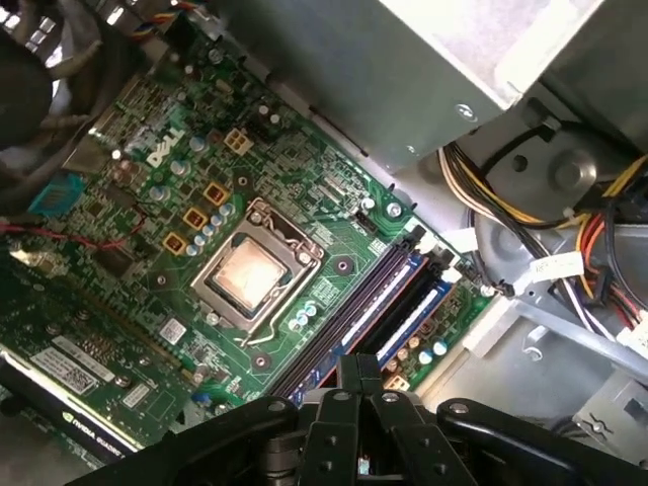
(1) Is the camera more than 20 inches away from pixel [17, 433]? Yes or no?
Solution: No.
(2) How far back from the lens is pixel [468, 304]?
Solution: 9.2 inches.
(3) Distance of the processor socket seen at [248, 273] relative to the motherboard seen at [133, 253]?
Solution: 2.7 inches.
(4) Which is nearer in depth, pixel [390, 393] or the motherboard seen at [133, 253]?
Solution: Pixel [390, 393].
